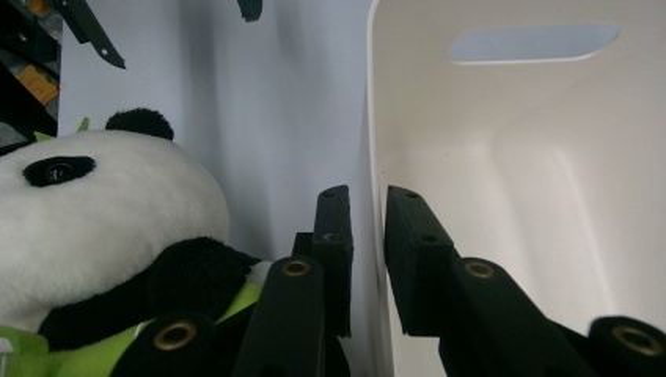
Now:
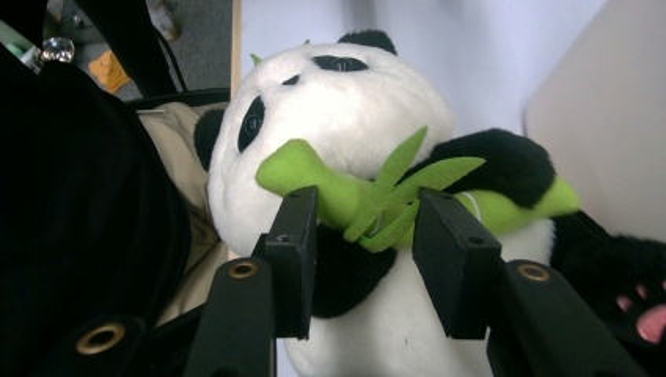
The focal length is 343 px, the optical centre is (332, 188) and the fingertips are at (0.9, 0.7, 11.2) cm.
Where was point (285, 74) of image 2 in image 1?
out of view
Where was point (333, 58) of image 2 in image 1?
[53, 164]
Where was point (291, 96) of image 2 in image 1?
out of view
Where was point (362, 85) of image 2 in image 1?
[47, 208]
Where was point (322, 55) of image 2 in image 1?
[47, 159]
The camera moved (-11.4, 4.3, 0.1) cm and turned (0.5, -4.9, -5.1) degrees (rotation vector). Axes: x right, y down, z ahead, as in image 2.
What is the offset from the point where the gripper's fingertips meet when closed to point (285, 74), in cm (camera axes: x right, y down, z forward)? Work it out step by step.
In image 1: out of view, so can't triangulate
Depth by eye ≈ 14.9 cm
Right of the camera = (x − centre x) × depth ÷ focal length = (285 − 332) × 14.9 ÷ 343 = -2.0 cm
Down from the camera = (y − centre y) × depth ÷ focal length = (74 − 188) × 14.9 ÷ 343 = -5.0 cm
From the fingertips = (right, down, depth) − fingertips = (-2.0, -5.0, 14.9) − (0.9, 0.7, 11.2) = (-2.9, -5.7, 3.7) cm
Between the fingers? no
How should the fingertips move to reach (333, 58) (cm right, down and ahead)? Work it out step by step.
In image 1: (53, 164)
Lens distortion: small
Corrected for the turn = (53, 164) rotated by (-0.5, 4.9, 5.1) degrees = (102, 146)
Disparity in x = 102 − 333 = -231 px
Pixels from centre = 102 − 332 = -230 px
Depth = (focal length × move right − pixels from centre × move ahead) ÷ disparity = (343 × (-11.4) − (-230) × 0.1) ÷ (-231) = (-3910.2 − (-23)) ÷ (-231) = -3887.2 ÷ (-231) = 16.8 cm
Right of the camera = (x − centre x) × depth ÷ focal length = (333 − 332) × 16.8 ÷ 343 = 0.0 cm
Down from the camera = (y − centre y) × depth ÷ focal length = (58 − 188) × 16.8 ÷ 343 = -6.4 cm
From the fingertips = (right, down, depth) − fingertips = (0.0, -6.4, 16.8) − (0.9, 0.7, 11.2) = (-0.9, -7.1, 5.6) cm
Between the fingers? no
